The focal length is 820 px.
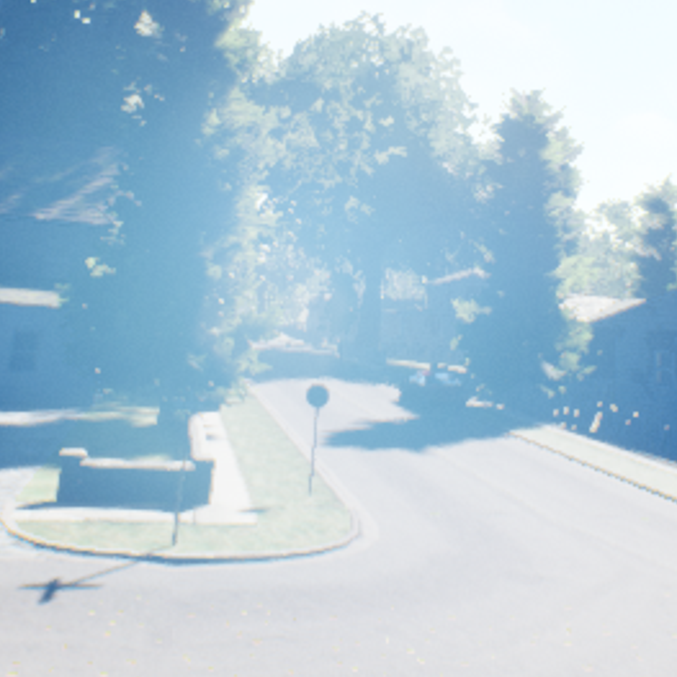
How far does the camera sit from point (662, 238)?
228ft

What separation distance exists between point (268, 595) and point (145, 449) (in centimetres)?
1176

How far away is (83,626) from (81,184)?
2987cm

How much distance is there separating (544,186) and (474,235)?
3340 centimetres

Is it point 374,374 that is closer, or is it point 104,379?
point 104,379

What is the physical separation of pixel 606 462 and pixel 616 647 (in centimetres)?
1575

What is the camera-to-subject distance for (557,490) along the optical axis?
2218cm

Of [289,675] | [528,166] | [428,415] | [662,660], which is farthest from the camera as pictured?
[528,166]

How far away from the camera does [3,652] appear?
34.3 feet

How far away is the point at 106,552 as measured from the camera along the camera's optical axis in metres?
14.2

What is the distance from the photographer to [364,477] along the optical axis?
22129 mm

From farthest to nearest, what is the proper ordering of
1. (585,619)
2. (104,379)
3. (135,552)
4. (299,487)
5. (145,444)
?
(104,379) > (145,444) > (299,487) > (135,552) > (585,619)

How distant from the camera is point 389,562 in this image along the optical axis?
14.8 metres

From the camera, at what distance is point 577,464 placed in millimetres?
26664

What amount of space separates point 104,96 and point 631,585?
40749 millimetres

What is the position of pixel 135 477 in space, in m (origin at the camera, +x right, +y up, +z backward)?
(-3.91, -2.49, -17.36)

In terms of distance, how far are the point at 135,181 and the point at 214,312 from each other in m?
5.06

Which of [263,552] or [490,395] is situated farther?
[490,395]

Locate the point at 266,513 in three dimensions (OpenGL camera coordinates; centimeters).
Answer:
(-133, -316, -1723)

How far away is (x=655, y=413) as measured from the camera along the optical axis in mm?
36036

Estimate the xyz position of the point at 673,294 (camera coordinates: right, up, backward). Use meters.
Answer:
(14.20, 1.99, -34.51)

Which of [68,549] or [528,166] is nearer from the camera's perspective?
[68,549]

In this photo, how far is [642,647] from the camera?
11828mm
